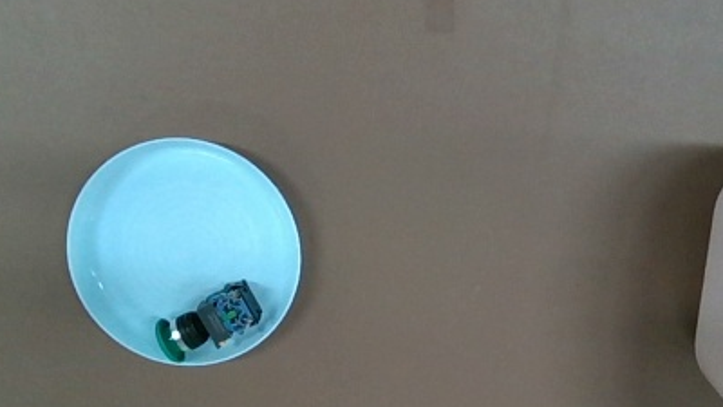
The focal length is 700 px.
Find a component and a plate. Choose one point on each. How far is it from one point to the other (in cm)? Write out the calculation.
Component: at (217, 319), depth ~ 54.8 cm
Plate: at (163, 223), depth ~ 56.3 cm
Gap in the image plane ~ 8.9 cm
Depth gap = 56.3 - 54.8 = 1.5 cm
Total distance = sqrt(gap in the image plane**2 + depth gap**2) = sqrt(8.9**2 + 1.5**2) = 9.0 cm
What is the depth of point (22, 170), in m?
0.56
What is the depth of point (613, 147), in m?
0.55
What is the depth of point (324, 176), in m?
0.56
